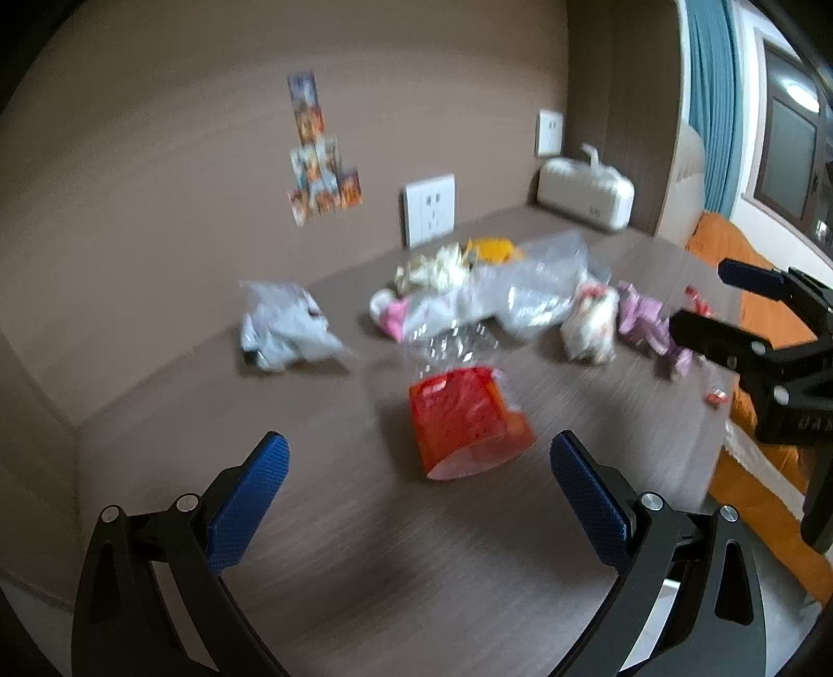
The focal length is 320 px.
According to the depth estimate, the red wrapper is 17.8 cm from the camera.
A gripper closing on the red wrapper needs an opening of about 6.6 cm.
